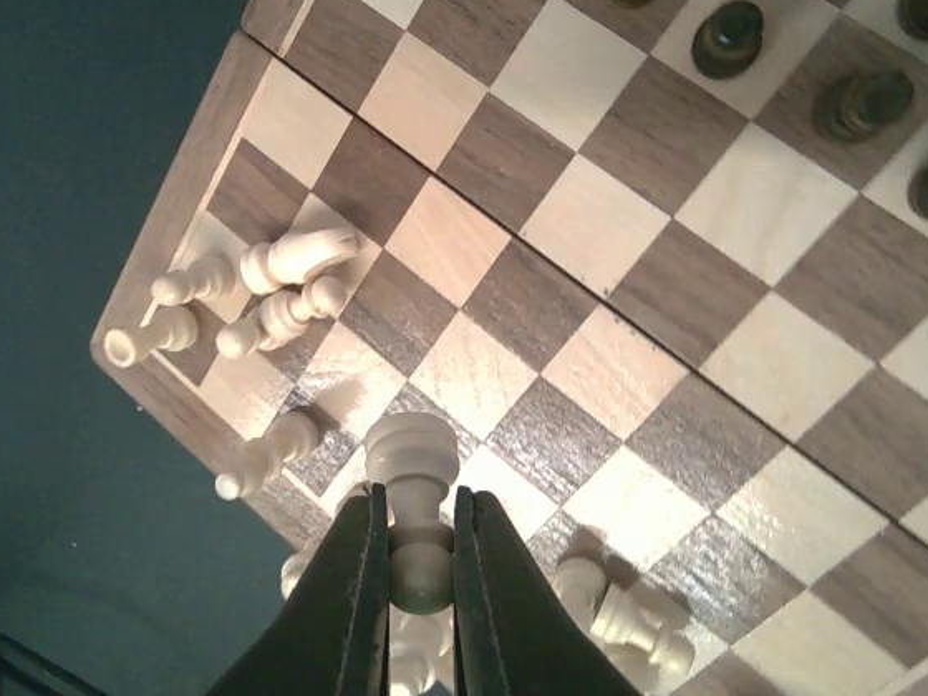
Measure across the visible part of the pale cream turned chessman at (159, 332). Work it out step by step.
Actual size ≈ 3.2 cm
Opposite edges: (105, 350), (195, 321)
Apparent size = √((195 − 105)² + (350 − 321)²) = 95 px
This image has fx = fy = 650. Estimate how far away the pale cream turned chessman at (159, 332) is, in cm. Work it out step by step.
Distance = focal length × actual size ÷ apparent size = 650 × 3.2 ÷ 95 = 21.9 cm
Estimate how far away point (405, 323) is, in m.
0.205
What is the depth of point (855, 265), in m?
0.157
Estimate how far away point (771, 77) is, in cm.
15.7
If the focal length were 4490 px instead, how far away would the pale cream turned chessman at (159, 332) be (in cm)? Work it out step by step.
Distance = focal length × actual size ÷ apparent size = 4490 × 3.2 ÷ 95 = 151.2 cm
